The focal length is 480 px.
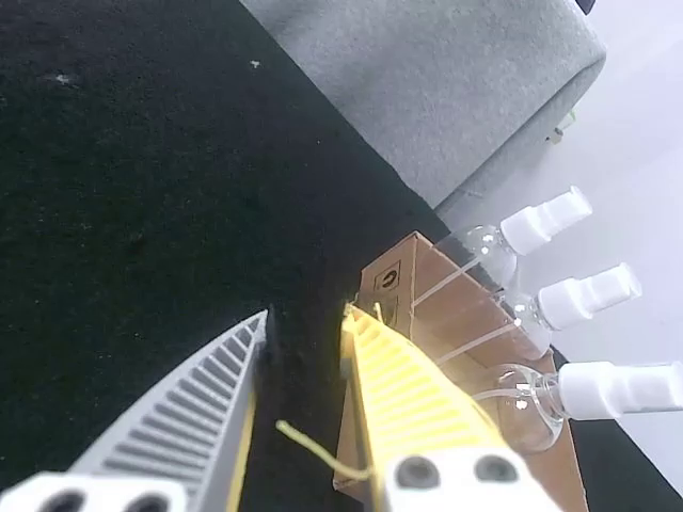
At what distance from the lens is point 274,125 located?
1.194 feet

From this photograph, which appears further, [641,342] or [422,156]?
[641,342]

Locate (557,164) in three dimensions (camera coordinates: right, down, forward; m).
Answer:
(0.798, -0.305, 1.697)

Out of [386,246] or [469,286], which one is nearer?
[469,286]

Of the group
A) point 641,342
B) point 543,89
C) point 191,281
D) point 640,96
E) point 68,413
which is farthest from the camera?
point 640,96

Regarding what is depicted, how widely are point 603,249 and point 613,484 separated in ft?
3.485

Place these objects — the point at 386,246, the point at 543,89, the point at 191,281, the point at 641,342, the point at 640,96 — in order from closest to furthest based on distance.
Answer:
the point at 191,281 < the point at 386,246 < the point at 543,89 < the point at 641,342 < the point at 640,96

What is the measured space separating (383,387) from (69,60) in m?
0.254

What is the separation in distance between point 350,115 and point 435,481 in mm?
608

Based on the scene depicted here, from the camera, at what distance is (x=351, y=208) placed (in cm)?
37.9

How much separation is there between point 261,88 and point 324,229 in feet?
0.421

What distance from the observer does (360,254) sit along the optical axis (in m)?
0.354

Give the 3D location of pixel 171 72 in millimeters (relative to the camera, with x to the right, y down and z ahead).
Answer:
(-102, -116, 313)

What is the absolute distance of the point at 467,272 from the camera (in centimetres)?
29.4

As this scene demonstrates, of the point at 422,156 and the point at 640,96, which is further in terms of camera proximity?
the point at 640,96

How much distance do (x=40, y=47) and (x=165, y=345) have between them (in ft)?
0.560

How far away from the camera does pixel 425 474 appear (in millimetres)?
81

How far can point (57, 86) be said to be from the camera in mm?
247

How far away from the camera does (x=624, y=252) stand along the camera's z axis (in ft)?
4.224

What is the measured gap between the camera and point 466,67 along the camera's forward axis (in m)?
0.586

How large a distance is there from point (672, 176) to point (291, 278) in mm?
1384

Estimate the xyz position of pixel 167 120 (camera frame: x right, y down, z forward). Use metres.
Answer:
(-0.096, -0.079, 0.289)

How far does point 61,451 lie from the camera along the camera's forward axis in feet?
0.556
